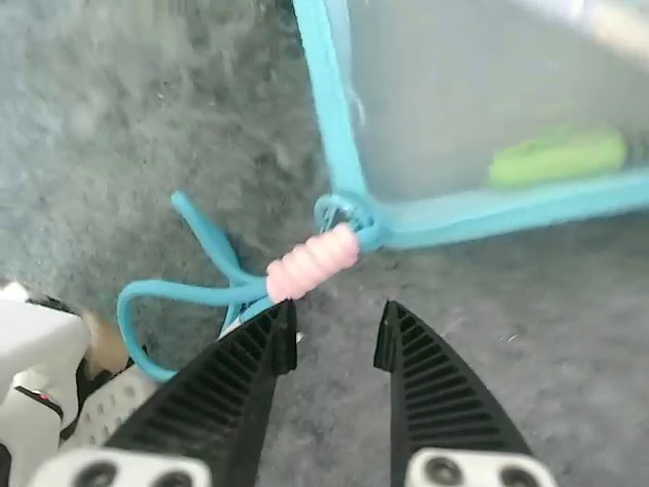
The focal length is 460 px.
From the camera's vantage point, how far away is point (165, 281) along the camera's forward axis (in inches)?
7.99

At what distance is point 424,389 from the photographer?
0.319 ft

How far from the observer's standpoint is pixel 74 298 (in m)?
0.213

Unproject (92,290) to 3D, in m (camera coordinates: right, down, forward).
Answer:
(-0.110, 0.021, 0.211)

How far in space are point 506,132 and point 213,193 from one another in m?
0.119

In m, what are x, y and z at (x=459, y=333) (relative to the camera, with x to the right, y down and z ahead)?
(0.052, 0.036, 0.186)

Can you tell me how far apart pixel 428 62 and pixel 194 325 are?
0.147m

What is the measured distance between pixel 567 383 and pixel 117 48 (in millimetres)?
228

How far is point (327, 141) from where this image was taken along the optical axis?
178mm

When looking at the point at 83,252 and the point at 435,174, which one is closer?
the point at 435,174

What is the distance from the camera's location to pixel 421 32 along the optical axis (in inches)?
6.71

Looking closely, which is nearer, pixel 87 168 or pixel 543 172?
pixel 543 172

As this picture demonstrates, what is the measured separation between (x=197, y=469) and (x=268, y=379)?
0.143 ft

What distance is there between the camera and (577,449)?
0.615 ft

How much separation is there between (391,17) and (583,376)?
6.20 inches

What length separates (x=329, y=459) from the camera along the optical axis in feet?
0.675

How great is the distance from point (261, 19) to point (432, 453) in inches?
6.49

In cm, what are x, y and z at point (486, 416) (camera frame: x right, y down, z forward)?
(3.0, 3.4, 9.0)

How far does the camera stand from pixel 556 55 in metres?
0.165

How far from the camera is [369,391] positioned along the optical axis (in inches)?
7.75
